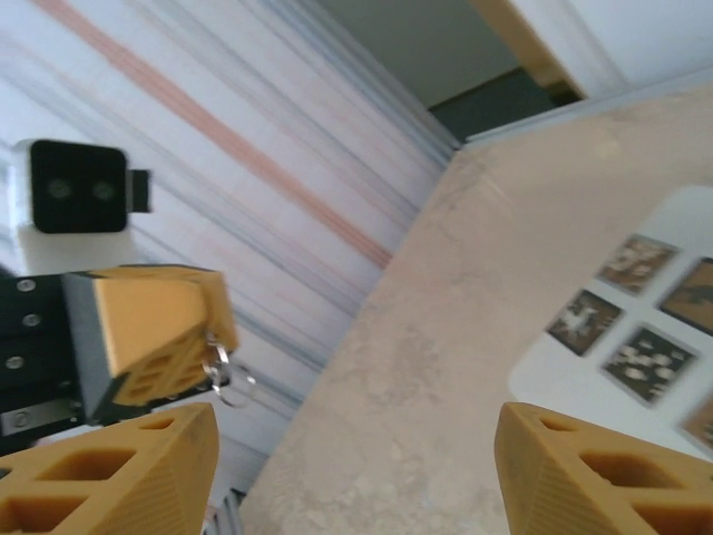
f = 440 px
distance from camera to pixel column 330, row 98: 0.76 meters
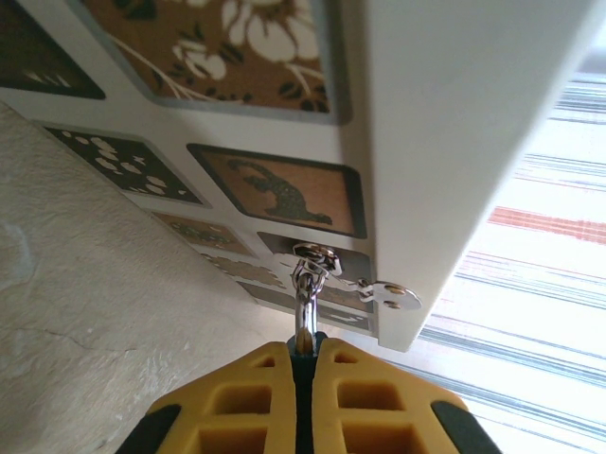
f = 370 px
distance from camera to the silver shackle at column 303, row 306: 0.09 meters
